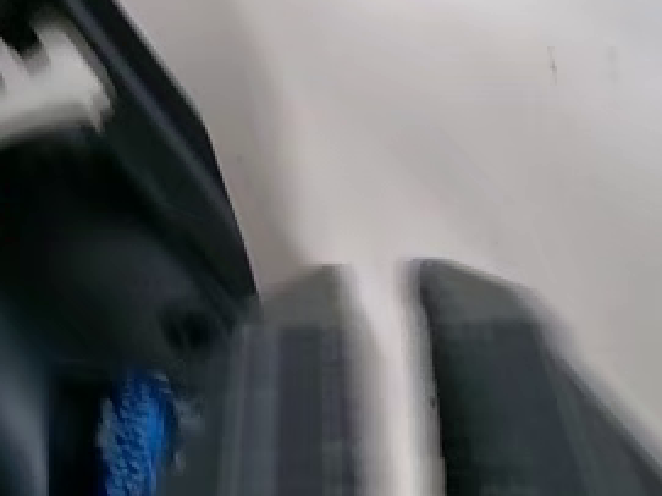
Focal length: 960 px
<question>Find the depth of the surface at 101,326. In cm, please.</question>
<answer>16 centimetres</answer>
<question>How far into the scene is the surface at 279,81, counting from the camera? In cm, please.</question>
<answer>20 centimetres</answer>
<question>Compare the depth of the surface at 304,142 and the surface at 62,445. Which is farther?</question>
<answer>the surface at 304,142</answer>
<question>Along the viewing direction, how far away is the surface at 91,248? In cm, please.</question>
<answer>17 centimetres</answer>
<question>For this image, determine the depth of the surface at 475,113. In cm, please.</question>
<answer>20 centimetres</answer>
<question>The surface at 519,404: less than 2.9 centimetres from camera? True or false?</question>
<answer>false</answer>
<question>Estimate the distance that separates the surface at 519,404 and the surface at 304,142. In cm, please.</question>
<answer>13 centimetres</answer>
